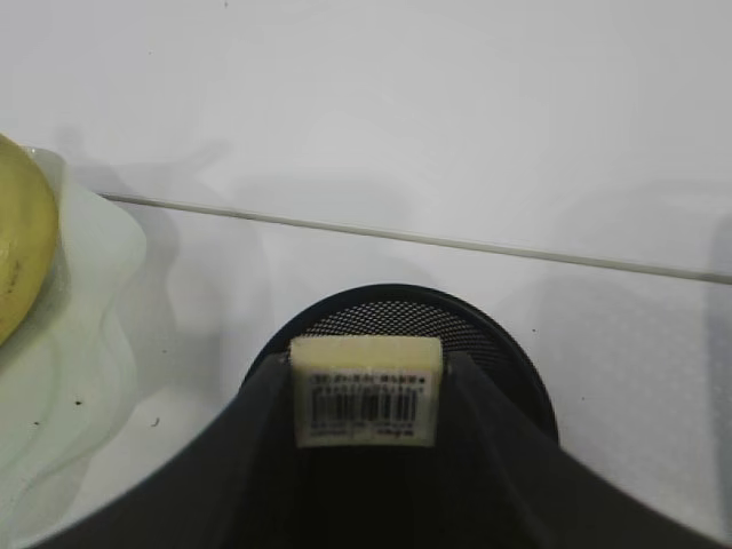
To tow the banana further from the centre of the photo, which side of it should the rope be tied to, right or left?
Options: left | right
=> left
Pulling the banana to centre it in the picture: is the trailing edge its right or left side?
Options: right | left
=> left
